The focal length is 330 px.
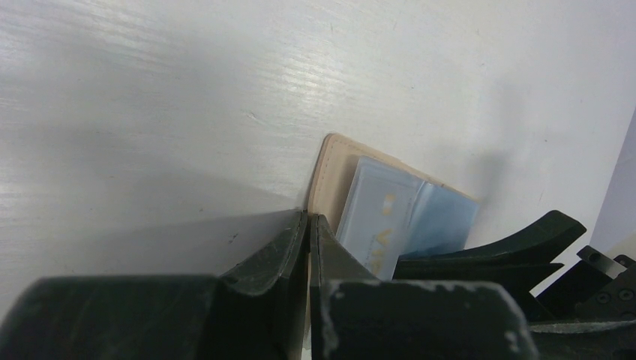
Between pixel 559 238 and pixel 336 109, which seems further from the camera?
pixel 559 238

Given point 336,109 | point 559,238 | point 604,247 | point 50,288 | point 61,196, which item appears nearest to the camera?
point 50,288

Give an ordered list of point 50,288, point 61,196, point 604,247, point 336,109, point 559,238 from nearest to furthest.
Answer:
point 50,288, point 61,196, point 336,109, point 559,238, point 604,247

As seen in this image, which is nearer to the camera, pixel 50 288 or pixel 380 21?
pixel 50 288

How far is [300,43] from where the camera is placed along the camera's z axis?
0.130 meters

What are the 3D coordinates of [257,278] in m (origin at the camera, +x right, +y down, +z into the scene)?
(-0.015, 0.022, 0.076)

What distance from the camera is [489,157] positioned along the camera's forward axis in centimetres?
25.3

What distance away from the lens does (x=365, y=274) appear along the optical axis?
7.8 centimetres

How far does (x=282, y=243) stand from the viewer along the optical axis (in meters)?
0.103

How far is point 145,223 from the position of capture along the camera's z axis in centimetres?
11.1

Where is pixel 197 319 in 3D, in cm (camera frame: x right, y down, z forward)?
(-1.2, 1.4, 3.2)

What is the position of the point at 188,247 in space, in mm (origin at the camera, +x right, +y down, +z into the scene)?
(-51, 24, 123)

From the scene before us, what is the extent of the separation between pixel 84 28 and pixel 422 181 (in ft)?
0.571

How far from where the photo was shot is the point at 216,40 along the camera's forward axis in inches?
4.36

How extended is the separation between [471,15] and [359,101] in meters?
0.102

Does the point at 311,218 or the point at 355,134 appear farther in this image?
the point at 355,134

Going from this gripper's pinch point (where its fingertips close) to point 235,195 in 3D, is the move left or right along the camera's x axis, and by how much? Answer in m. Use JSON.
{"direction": "left", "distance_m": 0.030}

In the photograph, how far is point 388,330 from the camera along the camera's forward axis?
0.100ft

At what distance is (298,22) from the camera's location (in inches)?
5.02

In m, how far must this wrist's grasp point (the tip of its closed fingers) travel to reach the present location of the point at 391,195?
0.055

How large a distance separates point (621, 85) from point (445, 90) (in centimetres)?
40.6

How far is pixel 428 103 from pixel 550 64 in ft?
0.567

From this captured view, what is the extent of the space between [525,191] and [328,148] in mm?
258

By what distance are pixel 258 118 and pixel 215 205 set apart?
1.49 inches

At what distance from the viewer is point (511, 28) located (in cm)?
22.5

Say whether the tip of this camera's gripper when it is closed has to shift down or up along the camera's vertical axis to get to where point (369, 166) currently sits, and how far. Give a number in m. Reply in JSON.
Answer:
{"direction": "up", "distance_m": 0.026}

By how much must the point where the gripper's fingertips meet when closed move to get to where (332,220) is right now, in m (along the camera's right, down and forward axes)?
(0.010, 0.002, 0.014)
